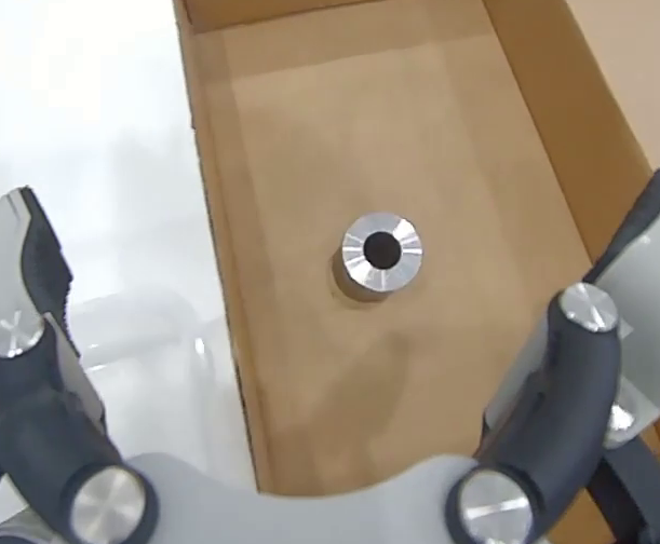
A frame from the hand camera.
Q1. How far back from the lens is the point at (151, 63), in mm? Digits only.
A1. 308

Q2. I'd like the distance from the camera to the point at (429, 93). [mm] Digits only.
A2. 310

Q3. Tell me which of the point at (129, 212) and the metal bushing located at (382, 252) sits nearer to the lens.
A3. metal bushing located at (382, 252)

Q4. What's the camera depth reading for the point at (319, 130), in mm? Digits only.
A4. 302

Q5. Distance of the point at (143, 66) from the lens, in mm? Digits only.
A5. 307

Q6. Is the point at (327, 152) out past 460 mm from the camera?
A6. No.

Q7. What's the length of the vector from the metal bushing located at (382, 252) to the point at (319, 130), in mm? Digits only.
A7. 95

